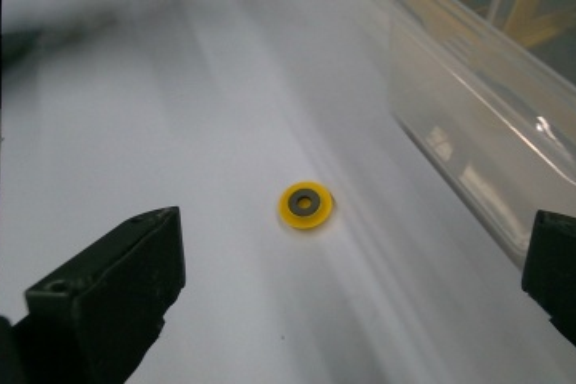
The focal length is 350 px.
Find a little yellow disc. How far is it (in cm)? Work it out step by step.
Location: (304, 204)
Opposite edges: (279, 204), (332, 204)
Apparent size = 332 - 279 = 53 px
Physical size ≈ 2.9 cm
Distance from the camera = focal length * physical size / apparent size = 350 * 2.9 / 53 = 19.2 cm
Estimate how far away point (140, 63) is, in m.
0.277
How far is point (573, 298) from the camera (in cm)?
6.7
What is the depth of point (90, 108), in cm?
25.5
